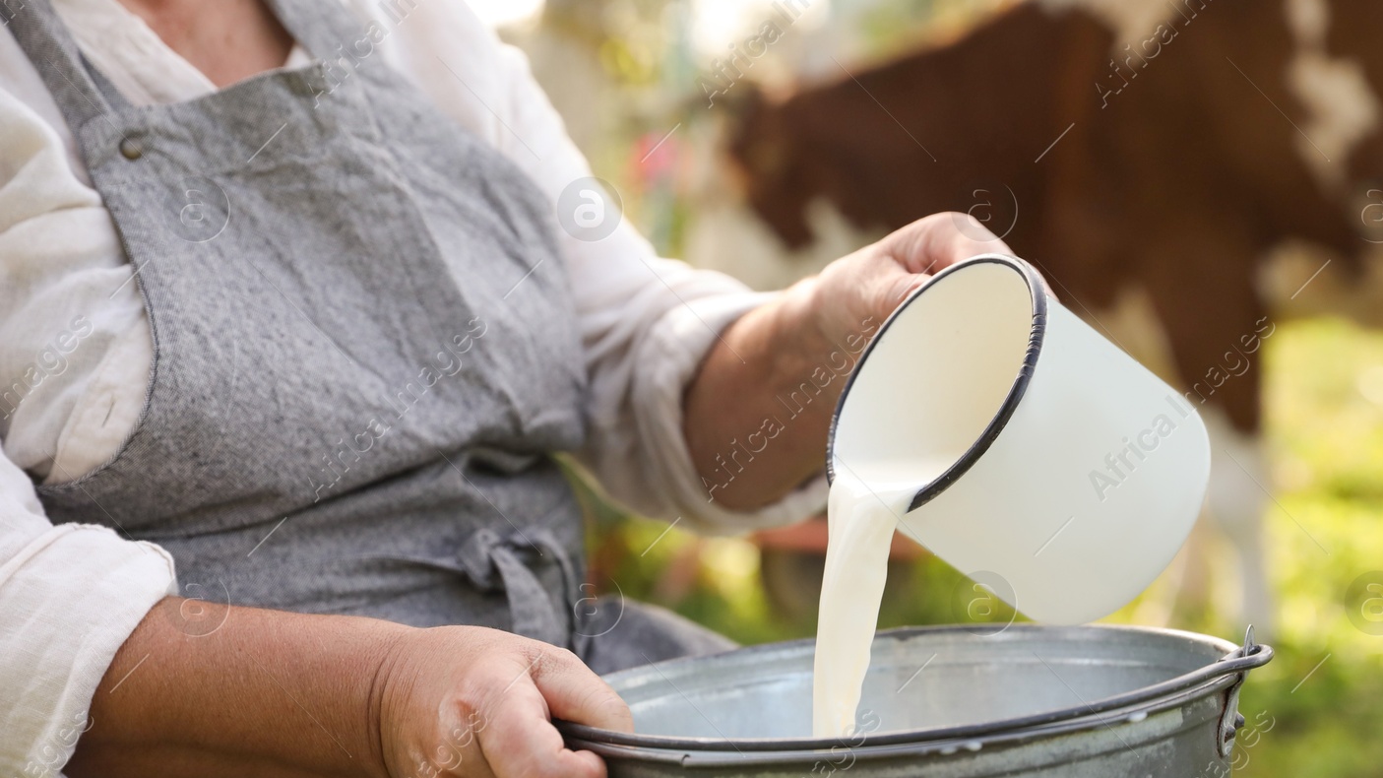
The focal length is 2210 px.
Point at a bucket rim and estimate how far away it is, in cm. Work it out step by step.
Position in the image: (934, 738)
Endpoints: (575, 744), (1268, 656)
Span in pixels = √((1268 - 575)² + (744 - 656)²) = 699 px
Physical span ≈ 31.0 cm
Distance from the camera = focal length · physical span / span in pixels = 2210 · 31.0 / 699 = 98.0 cm
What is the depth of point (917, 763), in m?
0.972
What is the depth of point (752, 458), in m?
1.410
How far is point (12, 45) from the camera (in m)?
1.209
